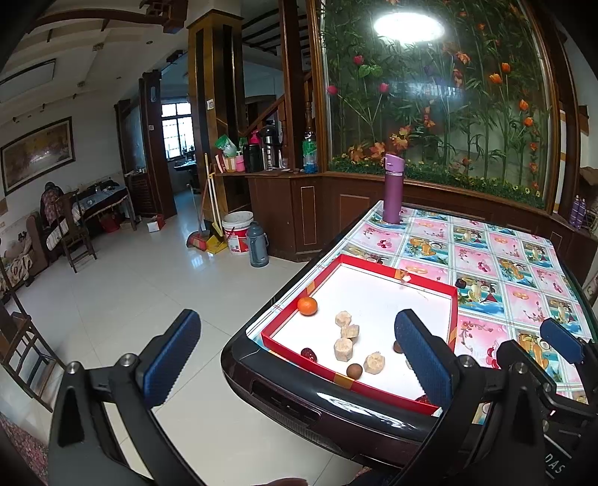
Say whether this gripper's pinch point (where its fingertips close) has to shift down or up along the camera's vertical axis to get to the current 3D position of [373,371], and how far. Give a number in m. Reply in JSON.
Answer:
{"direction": "down", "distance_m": 0.127}

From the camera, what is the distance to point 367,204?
5.029 ft

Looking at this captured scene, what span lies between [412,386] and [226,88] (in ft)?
8.105

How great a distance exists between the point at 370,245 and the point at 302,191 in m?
1.162

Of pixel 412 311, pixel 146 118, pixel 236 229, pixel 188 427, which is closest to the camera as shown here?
pixel 412 311

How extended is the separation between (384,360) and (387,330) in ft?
0.232

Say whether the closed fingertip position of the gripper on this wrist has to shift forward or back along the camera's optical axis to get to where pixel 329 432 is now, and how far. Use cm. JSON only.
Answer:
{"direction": "forward", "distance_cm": 7.6}

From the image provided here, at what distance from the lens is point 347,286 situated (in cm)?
43.1

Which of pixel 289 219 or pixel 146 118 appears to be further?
pixel 146 118

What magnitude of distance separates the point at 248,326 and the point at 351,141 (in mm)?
1509

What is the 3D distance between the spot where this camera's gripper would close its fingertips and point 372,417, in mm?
201

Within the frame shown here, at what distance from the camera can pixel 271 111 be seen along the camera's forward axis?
1830 mm

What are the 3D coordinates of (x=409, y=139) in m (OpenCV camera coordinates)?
(0.741, -0.706, 1.265)

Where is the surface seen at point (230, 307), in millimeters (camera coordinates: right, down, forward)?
(-453, 417, 1484)

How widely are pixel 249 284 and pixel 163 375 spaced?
1684mm

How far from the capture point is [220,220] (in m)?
2.178

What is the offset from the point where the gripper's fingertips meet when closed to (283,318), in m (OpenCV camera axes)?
(-0.021, 0.077, 0.215)

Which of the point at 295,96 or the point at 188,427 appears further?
the point at 295,96

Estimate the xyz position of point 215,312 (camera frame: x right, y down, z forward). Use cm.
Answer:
(-54.8, 44.5, 143.8)

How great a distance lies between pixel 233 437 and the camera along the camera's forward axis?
70.6 cm

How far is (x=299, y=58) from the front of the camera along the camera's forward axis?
4.508 ft

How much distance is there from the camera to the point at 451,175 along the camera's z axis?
1.221m

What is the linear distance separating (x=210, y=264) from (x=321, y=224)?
1.045 metres

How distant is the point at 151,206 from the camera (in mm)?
3182

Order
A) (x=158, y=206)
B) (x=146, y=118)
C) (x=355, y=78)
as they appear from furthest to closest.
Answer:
(x=158, y=206) → (x=146, y=118) → (x=355, y=78)

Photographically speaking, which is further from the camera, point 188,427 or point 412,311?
point 188,427

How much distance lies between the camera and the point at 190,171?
12.307 ft
